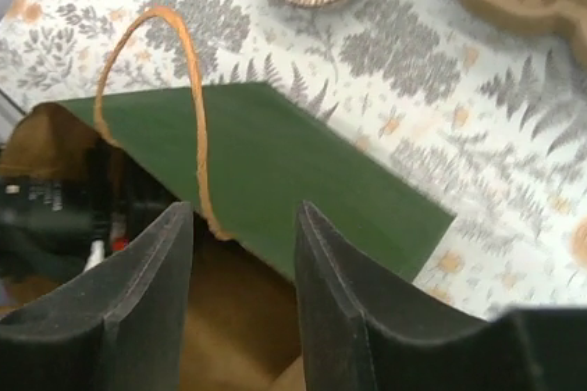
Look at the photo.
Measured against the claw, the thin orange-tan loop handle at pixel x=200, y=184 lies left.
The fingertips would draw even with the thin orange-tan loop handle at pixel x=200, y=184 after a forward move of 8.4 cm.
